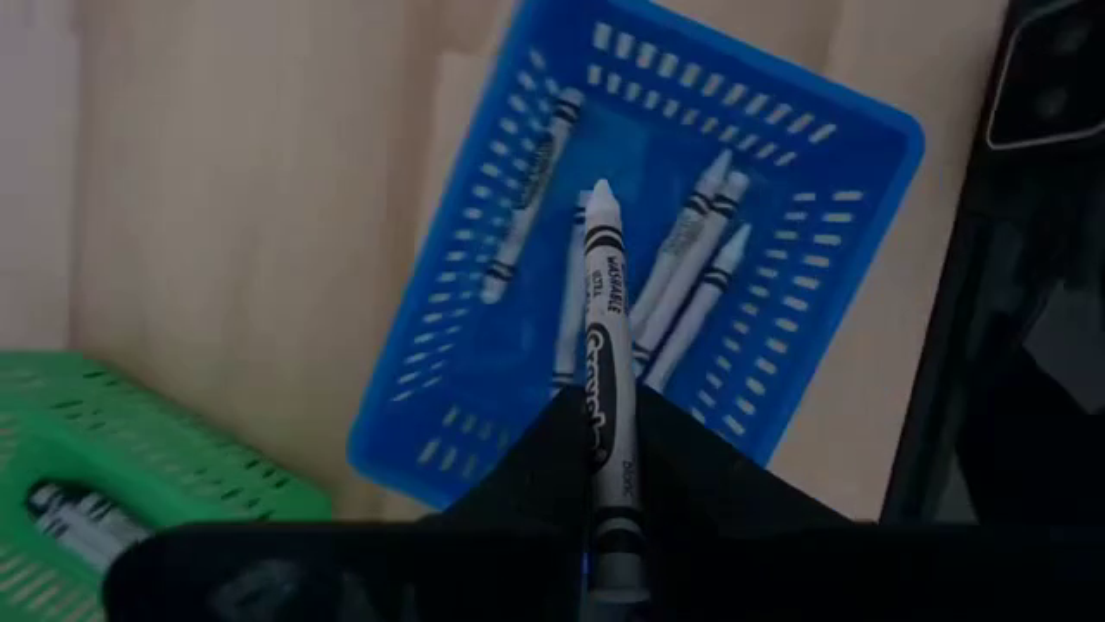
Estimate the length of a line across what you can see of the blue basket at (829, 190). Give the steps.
Physical size ≈ 11.3 cm
Edge pixels: (437, 214), (819, 361)
Apparent size = √((819 − 437)² + (361 − 214)²) = 409 px
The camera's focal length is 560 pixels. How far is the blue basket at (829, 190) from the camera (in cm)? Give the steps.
Distance from the camera = focal length × physical size / apparent size = 560 × 11.3 / 409 = 15.5 cm
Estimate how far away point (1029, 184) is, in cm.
18.1
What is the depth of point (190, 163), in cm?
21.4
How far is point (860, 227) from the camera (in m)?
0.153
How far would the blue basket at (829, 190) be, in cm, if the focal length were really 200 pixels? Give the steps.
Distance from the camera = focal length × physical size / apparent size = 200 × 11.3 / 409 = 5.5 cm
